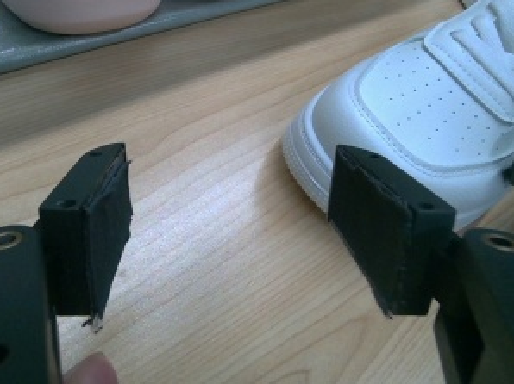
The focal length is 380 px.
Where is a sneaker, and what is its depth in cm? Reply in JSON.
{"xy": [442, 102], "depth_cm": 17.0}
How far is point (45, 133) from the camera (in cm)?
18.1
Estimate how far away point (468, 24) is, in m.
0.188
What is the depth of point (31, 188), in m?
0.165
